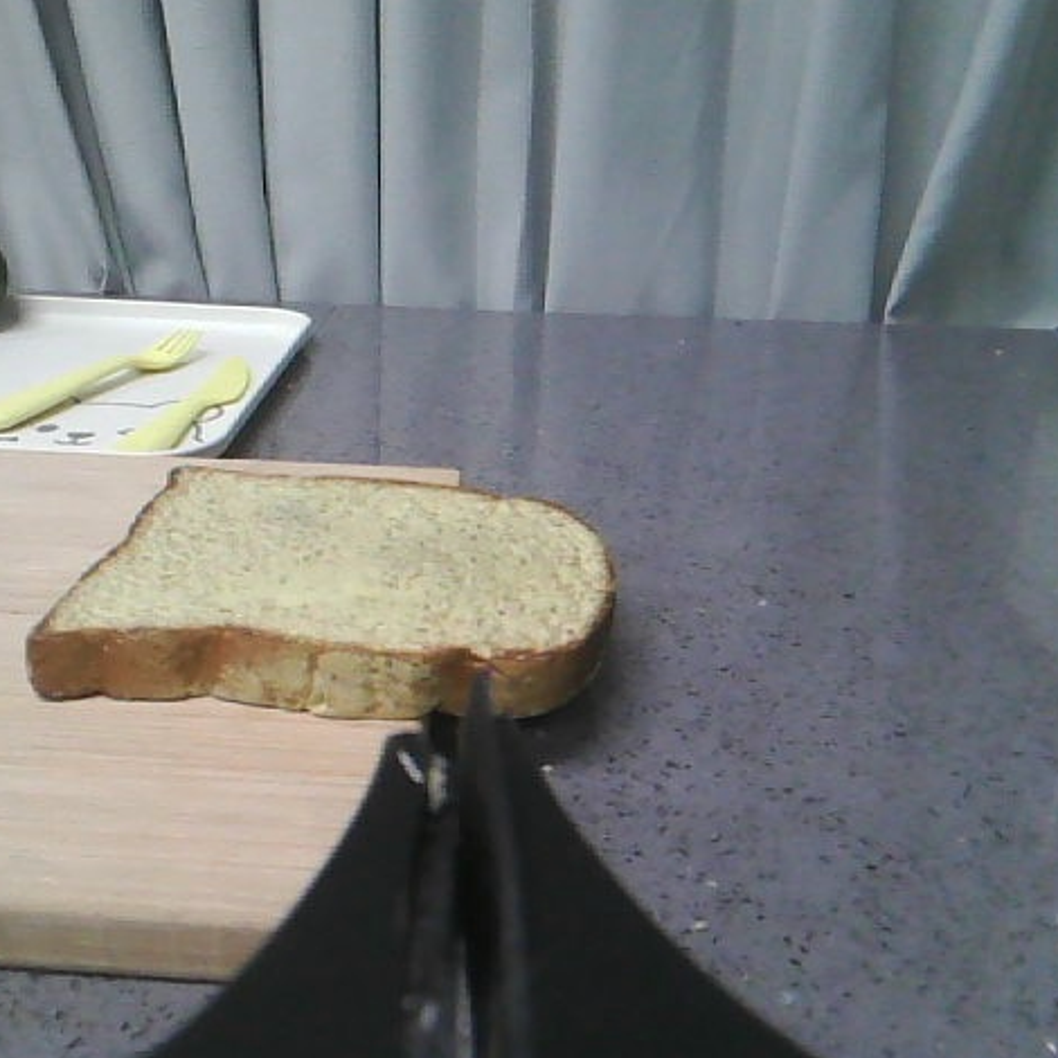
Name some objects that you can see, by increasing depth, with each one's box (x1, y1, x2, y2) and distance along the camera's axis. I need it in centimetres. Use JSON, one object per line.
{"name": "bread slice", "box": [27, 466, 615, 718], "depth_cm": 29.1}
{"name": "yellow knife", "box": [117, 358, 250, 452], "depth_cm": 56.6}

